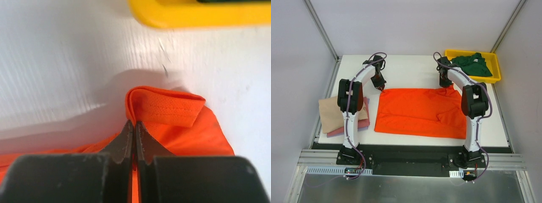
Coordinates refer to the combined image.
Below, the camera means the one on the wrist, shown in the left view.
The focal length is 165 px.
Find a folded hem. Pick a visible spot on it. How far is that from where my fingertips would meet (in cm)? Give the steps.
Where the fingertips would meet: pixel (134, 123), depth ≈ 14.9 cm
Folded hem: pixel (167, 108), depth ≈ 16.3 cm
Forward = object depth - fingertip depth = 16.3 - 14.9 = 1.4 cm
Right of the fingertips ≈ 3.3 cm
Down from the fingertips ≈ -1.3 cm
Distance = √(forward² + right² + down²) = √(1.4² + 3.3² + (-1.3)²) = 3.8 cm
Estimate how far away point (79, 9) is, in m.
0.13
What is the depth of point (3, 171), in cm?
16.7
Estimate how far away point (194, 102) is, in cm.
16.5
